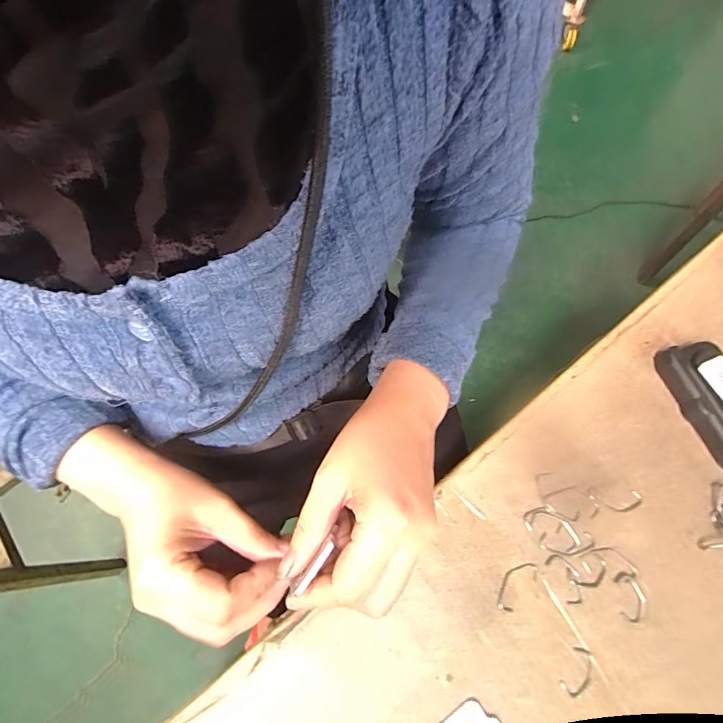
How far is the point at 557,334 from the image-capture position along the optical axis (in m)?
1.43

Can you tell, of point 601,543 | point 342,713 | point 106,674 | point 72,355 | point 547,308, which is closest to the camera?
point 72,355

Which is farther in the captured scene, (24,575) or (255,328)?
(24,575)

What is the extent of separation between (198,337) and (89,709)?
1.19 meters

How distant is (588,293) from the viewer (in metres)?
1.41

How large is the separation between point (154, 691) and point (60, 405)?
975mm

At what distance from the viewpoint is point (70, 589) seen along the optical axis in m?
1.00

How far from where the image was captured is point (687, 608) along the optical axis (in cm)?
28.8

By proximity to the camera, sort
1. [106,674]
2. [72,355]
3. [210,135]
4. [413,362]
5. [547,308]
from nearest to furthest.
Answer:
1. [210,135]
2. [72,355]
3. [413,362]
4. [106,674]
5. [547,308]

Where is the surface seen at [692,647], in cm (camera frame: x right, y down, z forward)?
(23.1, 19.9, 28.1)

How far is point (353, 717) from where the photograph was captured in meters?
0.27

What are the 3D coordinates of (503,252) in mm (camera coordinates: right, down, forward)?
(105, -81, 296)

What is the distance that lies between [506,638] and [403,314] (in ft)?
0.79

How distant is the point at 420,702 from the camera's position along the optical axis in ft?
0.89

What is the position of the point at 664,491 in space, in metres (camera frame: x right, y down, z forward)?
(0.241, 0.104, 0.321)

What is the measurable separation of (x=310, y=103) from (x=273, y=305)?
7.9 centimetres

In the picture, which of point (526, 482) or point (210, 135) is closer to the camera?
point (210, 135)

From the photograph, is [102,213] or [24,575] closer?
[102,213]

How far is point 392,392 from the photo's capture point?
9.35 inches

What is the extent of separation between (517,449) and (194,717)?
0.999ft

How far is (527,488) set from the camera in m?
0.33

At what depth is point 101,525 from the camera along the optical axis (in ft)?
3.60

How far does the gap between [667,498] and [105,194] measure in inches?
16.30
